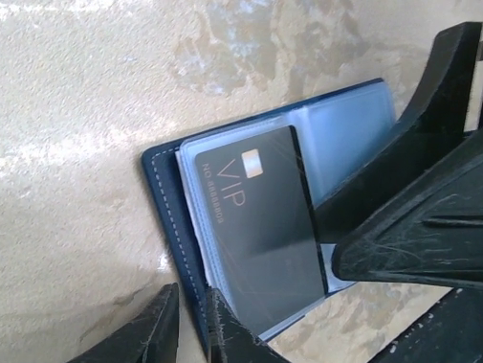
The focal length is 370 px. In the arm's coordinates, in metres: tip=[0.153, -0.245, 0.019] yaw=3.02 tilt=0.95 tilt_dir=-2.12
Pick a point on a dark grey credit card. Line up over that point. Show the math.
Dark grey credit card: pixel (253, 177)
Going straight down, the gripper lands at: (186, 293)
Gap right in the picture ≈ 0.030 m
Gap up in the picture ≈ 0.049 m
Picture right, in the arm's axes = (cos(yaw), sin(yaw)) = (cos(3.02), sin(3.02)) = (-0.993, 0.121)
Picture up, in the arm's axes = (-sin(yaw), cos(yaw)) = (-0.121, -0.993)
Move = gap right · picture right + gap up · picture up = 0.030 · (-0.993, 0.121) + 0.049 · (-0.121, -0.993) = (-0.036, -0.045) m
New position = tip + move = (0.153, -0.245) + (-0.036, -0.045) = (0.117, -0.290) m
Distance to move = √((-0.036)² + (-0.045)²) = 0.058 m
Lined up already (within 0.02 m)? 0.058 ≥ 0.02, so no
